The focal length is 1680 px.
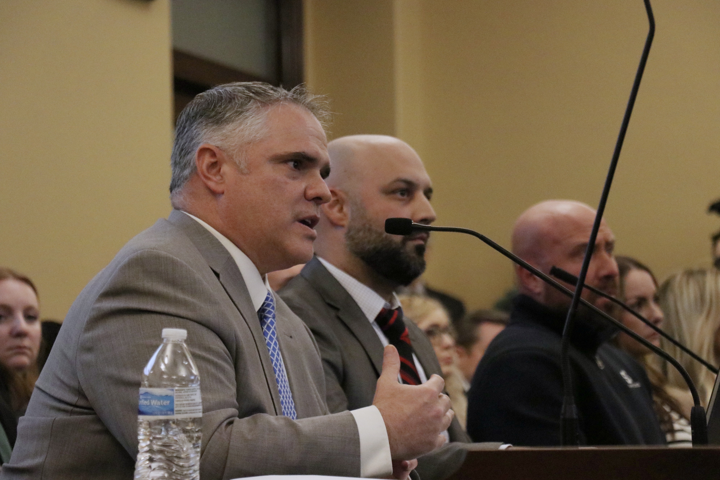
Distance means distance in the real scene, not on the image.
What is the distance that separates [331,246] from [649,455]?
2.50m

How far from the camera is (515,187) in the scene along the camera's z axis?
41.9 ft

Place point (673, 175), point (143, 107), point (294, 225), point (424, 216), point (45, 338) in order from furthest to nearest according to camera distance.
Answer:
point (673, 175)
point (143, 107)
point (45, 338)
point (424, 216)
point (294, 225)

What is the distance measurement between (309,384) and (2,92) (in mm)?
3587

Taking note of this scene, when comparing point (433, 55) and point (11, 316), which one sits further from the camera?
point (433, 55)

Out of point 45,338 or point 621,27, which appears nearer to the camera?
point 45,338

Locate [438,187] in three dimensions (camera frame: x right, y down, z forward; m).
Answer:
(0.63, -0.42, 13.33)

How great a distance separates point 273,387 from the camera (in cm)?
308

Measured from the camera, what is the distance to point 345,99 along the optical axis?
12.4m

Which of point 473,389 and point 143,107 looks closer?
point 473,389

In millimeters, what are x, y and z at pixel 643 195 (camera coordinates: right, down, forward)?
(2008, -313, 11875)

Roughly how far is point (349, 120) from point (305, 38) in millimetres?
683

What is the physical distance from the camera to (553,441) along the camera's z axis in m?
4.62

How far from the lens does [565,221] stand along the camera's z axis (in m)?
5.83

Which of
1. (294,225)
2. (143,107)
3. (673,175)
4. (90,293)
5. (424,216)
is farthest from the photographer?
(673,175)

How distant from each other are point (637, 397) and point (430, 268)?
24.1ft

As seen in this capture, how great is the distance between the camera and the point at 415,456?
2758mm

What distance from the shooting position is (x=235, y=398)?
9.00 ft

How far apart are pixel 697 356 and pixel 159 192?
15.4 feet

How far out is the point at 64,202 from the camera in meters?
7.22

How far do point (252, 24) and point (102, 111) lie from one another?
379 cm

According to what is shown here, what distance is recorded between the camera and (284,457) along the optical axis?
2.54m

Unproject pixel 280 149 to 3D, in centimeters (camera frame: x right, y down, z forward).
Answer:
(-16, -19, 343)
